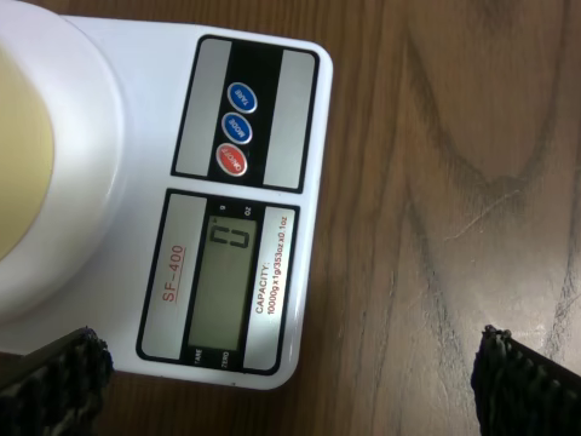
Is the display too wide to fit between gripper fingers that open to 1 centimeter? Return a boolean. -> true
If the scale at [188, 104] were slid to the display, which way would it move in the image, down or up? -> down
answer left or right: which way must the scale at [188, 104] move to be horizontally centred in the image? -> right
